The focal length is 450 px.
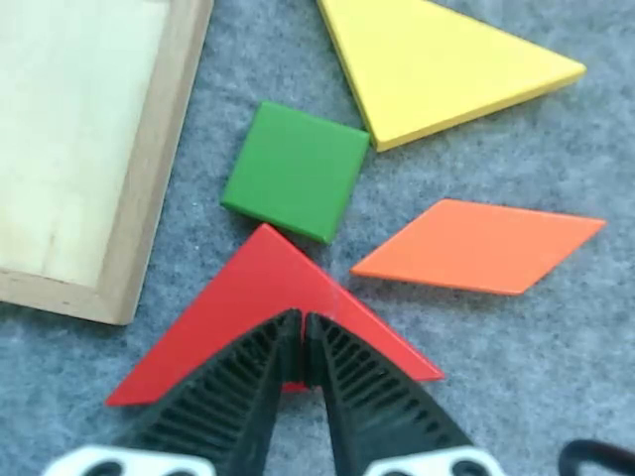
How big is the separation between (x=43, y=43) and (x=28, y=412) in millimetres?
117

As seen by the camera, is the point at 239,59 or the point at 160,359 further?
the point at 239,59

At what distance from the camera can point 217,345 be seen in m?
0.126

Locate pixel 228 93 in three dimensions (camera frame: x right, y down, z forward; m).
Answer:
(-0.033, -0.047, 0.147)

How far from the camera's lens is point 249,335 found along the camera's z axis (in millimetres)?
107

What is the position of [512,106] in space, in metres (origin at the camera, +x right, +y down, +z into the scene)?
(0.059, -0.043, 0.145)

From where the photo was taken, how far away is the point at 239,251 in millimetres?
131

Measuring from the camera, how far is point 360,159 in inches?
5.24

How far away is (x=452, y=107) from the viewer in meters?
0.135

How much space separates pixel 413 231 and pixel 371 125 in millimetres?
35

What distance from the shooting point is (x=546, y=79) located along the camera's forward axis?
13.5 centimetres

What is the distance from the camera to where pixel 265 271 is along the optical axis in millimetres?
130

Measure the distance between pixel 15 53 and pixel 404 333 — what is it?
0.511 feet

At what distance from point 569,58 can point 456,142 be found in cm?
4.8

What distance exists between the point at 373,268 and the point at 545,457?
74 mm

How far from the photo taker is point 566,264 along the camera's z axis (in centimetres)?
13.8

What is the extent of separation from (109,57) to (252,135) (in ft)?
0.187

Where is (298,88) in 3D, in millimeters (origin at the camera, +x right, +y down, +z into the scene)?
(-10, -49, 146)

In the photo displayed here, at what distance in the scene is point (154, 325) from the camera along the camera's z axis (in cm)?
13.7

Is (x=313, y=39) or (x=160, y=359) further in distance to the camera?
(x=313, y=39)
